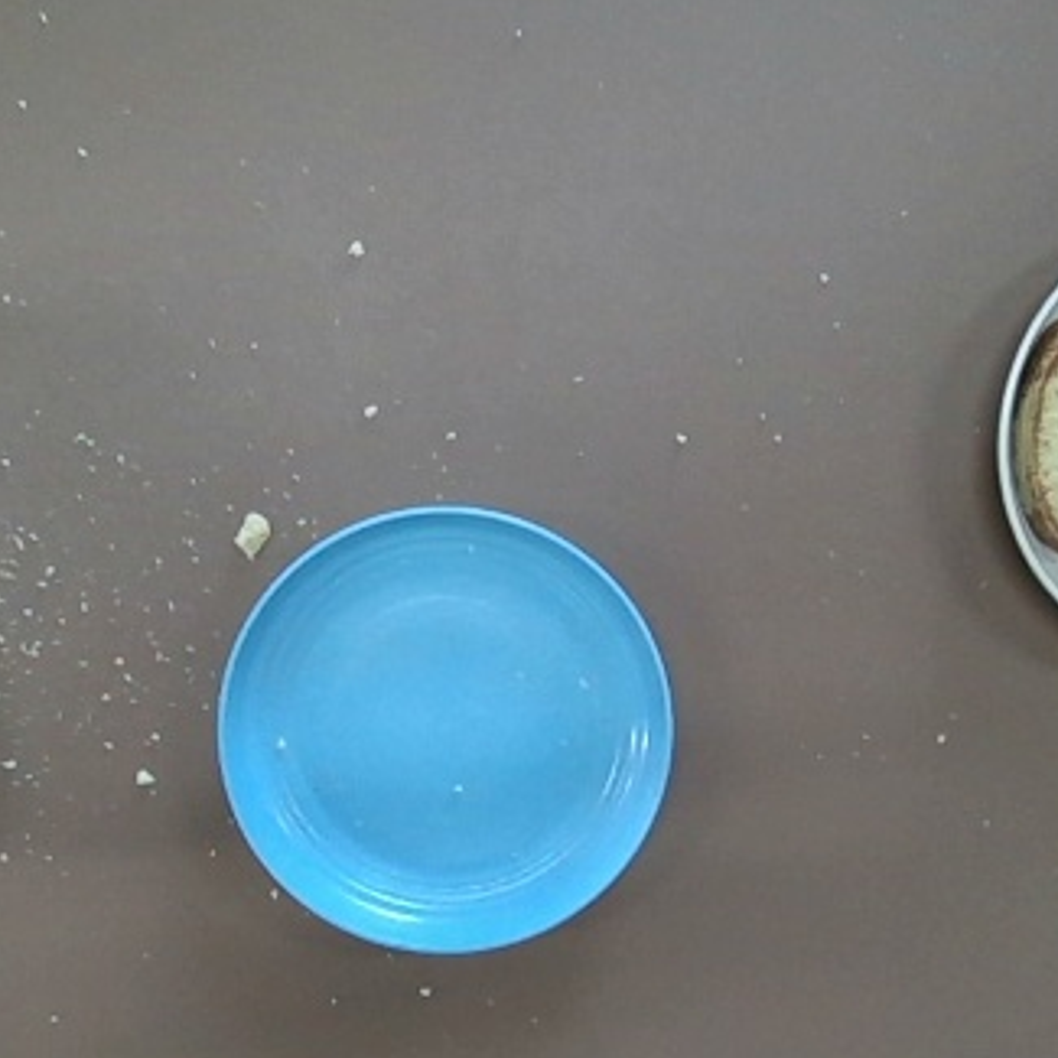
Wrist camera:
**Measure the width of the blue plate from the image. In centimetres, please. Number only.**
19.6

